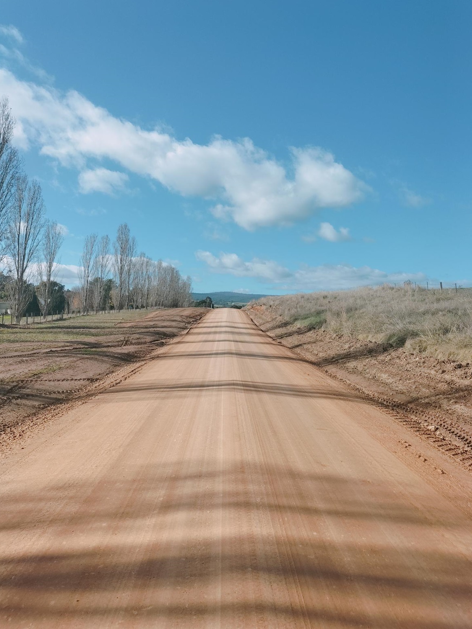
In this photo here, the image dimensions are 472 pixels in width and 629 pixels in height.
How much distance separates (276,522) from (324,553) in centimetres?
50

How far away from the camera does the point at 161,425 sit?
5.86 meters

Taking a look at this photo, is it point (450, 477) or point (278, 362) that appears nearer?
point (450, 477)

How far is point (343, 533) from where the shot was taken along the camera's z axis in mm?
3149

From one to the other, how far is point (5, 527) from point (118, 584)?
1.30 meters

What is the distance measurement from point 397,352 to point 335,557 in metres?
9.55

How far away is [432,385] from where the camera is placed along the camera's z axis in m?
8.34

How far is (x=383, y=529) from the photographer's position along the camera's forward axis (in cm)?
323

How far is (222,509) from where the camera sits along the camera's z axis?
3479mm

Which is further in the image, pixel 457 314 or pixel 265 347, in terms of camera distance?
pixel 265 347

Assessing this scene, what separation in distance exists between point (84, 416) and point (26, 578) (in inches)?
162

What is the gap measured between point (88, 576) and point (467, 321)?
36.5ft

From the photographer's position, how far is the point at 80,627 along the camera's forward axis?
2227mm

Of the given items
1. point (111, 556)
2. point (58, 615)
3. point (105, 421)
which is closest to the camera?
point (58, 615)

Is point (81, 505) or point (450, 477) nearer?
point (81, 505)

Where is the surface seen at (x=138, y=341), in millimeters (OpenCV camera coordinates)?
(-4716, 1302, 19209)

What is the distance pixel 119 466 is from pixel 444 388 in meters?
6.49

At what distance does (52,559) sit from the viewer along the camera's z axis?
279 cm

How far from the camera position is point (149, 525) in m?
3.23

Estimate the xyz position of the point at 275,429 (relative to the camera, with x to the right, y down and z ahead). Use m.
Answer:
(0.57, 1.65, 5.70)

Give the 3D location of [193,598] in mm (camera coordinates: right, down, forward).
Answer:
(-259, 1749, 2451)

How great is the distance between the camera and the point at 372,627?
2.26 m

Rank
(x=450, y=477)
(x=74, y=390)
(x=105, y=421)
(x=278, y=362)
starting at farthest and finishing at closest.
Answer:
(x=278, y=362) > (x=74, y=390) > (x=105, y=421) > (x=450, y=477)
